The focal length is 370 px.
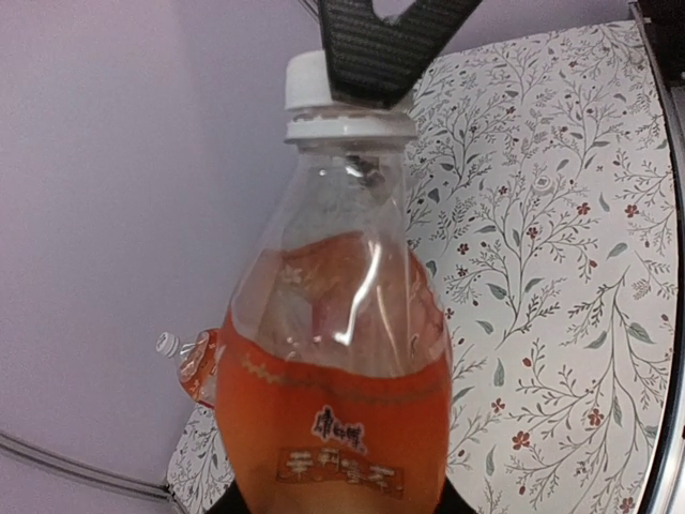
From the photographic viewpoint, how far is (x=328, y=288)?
2.64 inches

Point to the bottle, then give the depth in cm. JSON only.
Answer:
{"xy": [337, 353], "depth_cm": 5.9}

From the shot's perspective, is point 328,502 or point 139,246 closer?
point 328,502

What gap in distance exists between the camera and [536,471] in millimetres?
266

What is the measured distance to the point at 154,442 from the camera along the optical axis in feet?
1.976

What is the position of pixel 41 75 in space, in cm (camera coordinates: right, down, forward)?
(-51.7, -30.7, 43.5)

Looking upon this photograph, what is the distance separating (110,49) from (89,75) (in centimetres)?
6.7

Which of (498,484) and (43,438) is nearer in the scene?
(498,484)

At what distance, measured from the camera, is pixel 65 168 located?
0.491 metres

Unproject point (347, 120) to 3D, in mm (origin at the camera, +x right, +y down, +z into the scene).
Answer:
(2, -26, 69)

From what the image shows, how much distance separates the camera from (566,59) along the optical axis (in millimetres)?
515

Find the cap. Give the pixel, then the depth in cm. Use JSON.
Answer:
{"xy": [313, 84], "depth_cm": 6.9}

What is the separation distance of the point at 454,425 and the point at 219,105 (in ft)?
2.305

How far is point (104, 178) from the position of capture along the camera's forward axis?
1.778ft

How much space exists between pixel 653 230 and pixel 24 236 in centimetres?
88.0

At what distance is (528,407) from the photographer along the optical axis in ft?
1.013

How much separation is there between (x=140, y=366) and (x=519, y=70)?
2.993 ft

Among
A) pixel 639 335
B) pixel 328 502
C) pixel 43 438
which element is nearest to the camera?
pixel 328 502

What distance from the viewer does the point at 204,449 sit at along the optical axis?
560 millimetres
